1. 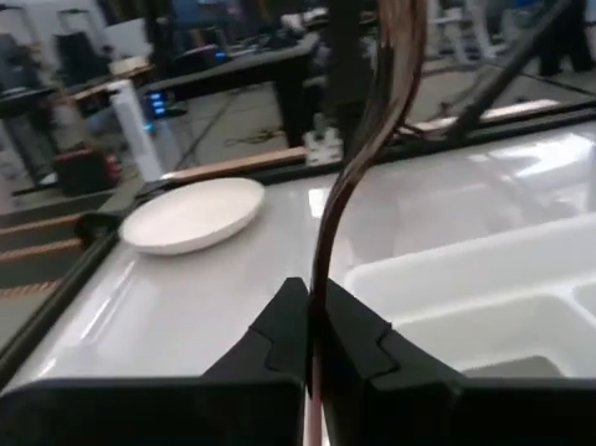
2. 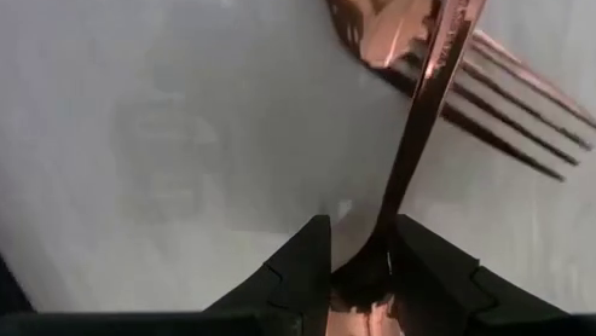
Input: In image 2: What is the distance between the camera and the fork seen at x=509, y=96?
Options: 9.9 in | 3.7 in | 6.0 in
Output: 3.7 in
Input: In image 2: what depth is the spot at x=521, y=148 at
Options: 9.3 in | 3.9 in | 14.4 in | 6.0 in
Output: 3.9 in
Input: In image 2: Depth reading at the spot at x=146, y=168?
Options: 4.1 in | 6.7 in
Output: 4.1 in
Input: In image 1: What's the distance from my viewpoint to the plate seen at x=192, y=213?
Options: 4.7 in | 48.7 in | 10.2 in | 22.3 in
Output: 22.3 in
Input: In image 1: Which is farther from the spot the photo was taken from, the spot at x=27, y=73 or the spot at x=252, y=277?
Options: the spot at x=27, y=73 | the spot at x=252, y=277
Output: the spot at x=27, y=73
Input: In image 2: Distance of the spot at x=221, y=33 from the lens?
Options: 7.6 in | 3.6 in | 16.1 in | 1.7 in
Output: 3.6 in
